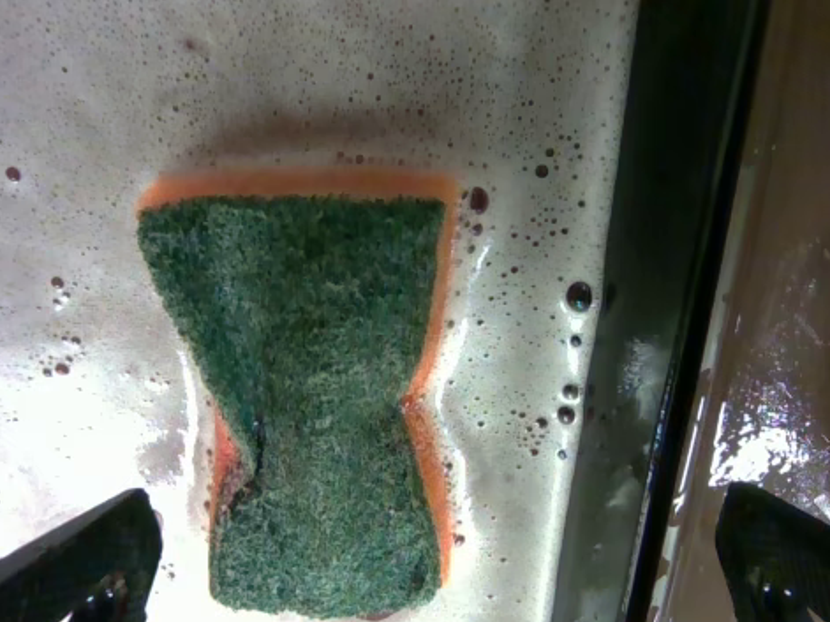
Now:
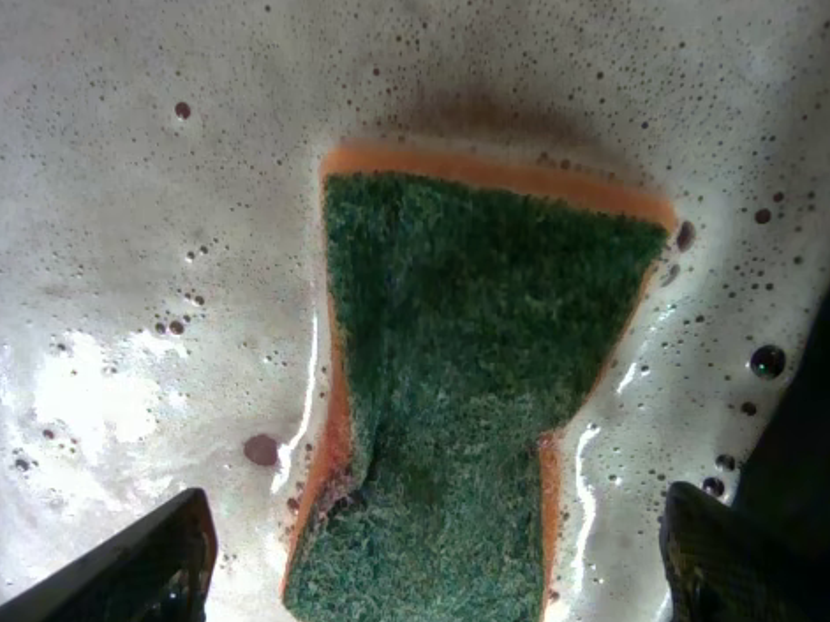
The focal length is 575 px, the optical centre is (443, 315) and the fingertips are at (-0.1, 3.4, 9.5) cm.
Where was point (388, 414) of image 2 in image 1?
[260, 407]
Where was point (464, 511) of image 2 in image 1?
[333, 478]
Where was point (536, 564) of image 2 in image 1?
[421, 512]
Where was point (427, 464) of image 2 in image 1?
[295, 444]
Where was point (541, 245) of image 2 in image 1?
[327, 237]
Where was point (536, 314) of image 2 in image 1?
[340, 296]
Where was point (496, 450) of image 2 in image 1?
[347, 419]
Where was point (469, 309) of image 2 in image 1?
[287, 302]
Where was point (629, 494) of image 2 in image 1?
[500, 435]
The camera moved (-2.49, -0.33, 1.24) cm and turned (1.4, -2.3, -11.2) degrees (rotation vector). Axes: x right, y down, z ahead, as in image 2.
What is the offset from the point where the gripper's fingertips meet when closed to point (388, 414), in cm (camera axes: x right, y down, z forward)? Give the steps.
Match in image 1: (260, 407)
Lens distortion: small
Without the rotation = (260, 407) rotated by (-1.4, 2.3, 11.2) degrees = (269, 385)
Disparity in x = 269 - 388 = -119 px
Pixels from centre = 269 - 443 = -174 px
Depth = (focal length · move right - pixels from centre · move ahead) / disparity = (575 · (-2.49) - (-174) · 1.24) / (-119) = (-1431.75 - (-215.76)) / (-119) = -1215.99 / (-119) = 10.2 cm
Right of the camera = (x - centre x) · depth / focal length = (388 - 443) · 10.2 / 575 = -1.0 cm
Down from the camera = (y - centre y) · depth / focal length = (414 - 315) · 10.2 / 575 = 1.8 cm
From the fingertips = (right, down, depth) - fingertips = (-1.0, 1.8, 10.2) - (-0.1, 3.4, 9.5) = (-0.9, -1.6, 0.7) cm
Between the fingers? maybe
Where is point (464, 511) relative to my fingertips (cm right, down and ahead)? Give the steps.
Match in image 1: (333, 478)
Lens distortion: small
Without the rotation = (333, 478) rotated by (-1.4, 2.3, 11.2) degrees = (325, 470)
Disparity in x = 325 - 464 = -139 px
Pixels from centre = 325 - 443 = -118 px
Depth = (focal length · move right - pixels from centre · move ahead) / disparity = (575 · (-2.49) - (-118) · 1.24) / (-139) = (-1431.75 - (-146.32)) / (-139) = -1285.43 / (-139) = 9.2 cm
Right of the camera = (x - centre x) · depth / focal length = (464 - 443) · 9.2 / 575 = 0.3 cm
Down from the camera = (y - centre y) · depth / focal length = (511 - 315) · 9.2 / 575 = 3.1 cm
From the fingertips = (right, down, depth) - fingertips = (0.3, 3.1, 9.2) - (-0.1, 3.4, 9.5) = (0.4, -0.3, -0.3) cm
Between the fingers? yes
